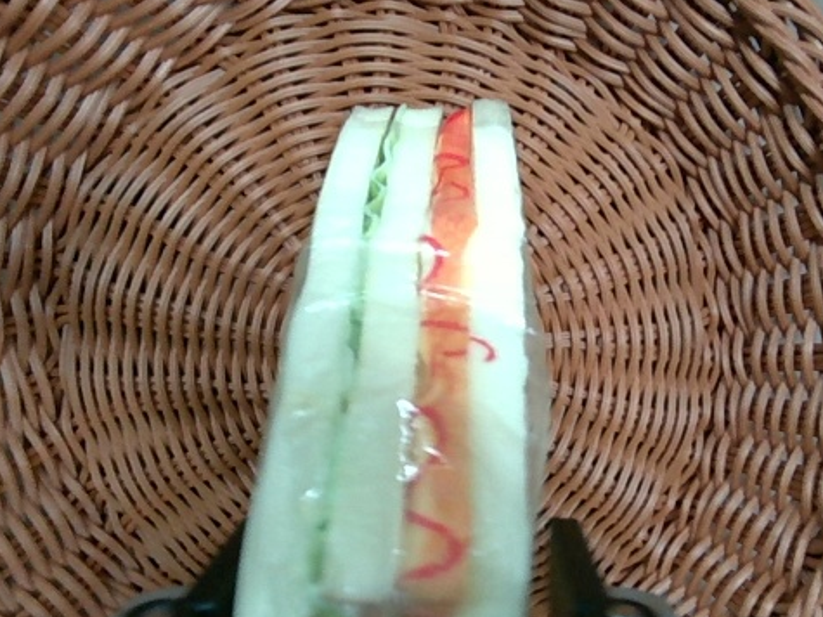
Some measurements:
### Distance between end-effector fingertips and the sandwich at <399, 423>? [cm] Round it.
Approximately 5 cm.

